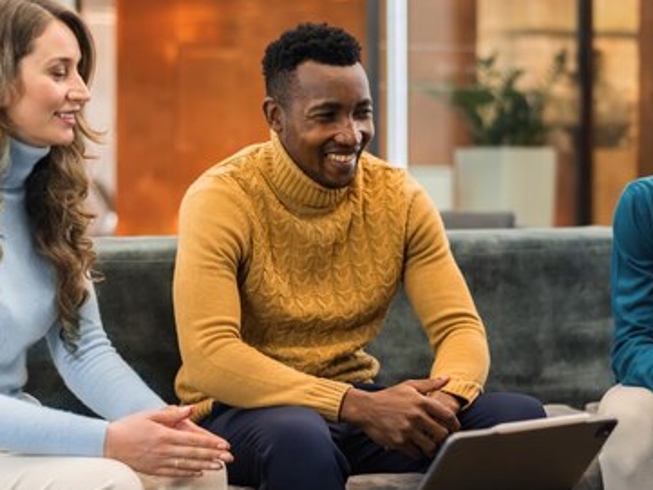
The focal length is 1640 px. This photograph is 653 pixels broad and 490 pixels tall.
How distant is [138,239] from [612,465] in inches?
41.4

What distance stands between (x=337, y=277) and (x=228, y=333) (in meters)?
0.28

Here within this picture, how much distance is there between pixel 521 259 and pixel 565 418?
5.31 feet

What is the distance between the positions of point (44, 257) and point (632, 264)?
1.19 m

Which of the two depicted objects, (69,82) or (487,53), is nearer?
(69,82)

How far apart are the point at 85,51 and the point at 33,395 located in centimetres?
73

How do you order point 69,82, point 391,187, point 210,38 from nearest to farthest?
1. point 69,82
2. point 391,187
3. point 210,38

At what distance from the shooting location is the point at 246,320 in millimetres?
3023

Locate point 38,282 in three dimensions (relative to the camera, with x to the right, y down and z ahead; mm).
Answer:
(-461, 61, 2641)

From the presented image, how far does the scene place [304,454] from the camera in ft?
8.84

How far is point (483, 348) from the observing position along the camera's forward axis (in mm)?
3108

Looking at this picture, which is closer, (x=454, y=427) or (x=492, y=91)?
(x=454, y=427)

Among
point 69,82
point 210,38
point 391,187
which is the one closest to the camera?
point 69,82

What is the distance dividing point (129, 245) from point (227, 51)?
19.3 feet

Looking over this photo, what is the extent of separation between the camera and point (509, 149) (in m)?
9.38

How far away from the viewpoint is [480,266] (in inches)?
143

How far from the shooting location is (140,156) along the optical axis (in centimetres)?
885

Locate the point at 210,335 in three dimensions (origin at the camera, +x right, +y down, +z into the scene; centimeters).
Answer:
(-20, 16, 286)

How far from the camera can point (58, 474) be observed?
2.36m

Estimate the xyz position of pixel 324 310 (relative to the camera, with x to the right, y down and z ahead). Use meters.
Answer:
(0.00, 0.12, 3.00)

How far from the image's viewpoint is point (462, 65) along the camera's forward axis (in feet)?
30.5

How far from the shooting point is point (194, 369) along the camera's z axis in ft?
9.46

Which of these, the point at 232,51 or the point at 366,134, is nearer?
the point at 366,134
